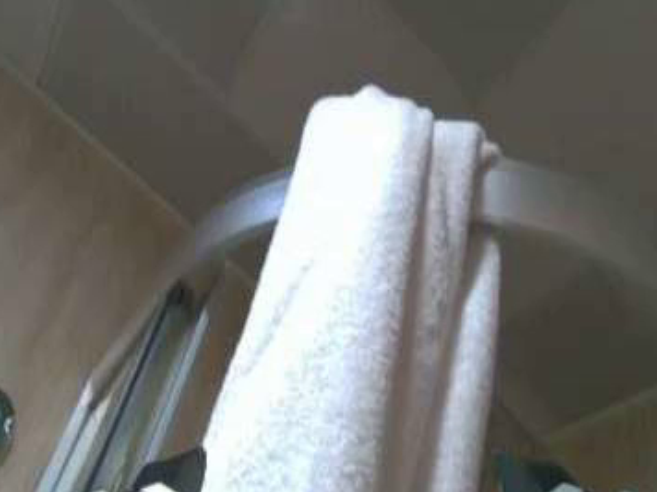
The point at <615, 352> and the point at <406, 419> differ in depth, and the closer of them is the point at <406, 419>.
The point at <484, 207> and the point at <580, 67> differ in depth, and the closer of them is the point at <484, 207>.
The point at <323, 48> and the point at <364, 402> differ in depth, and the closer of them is the point at <364, 402>.
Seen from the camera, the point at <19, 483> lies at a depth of 0.930 meters.
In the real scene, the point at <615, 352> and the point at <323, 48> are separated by 0.677 meters, point to point.
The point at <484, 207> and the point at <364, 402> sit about 0.243 meters from each other.
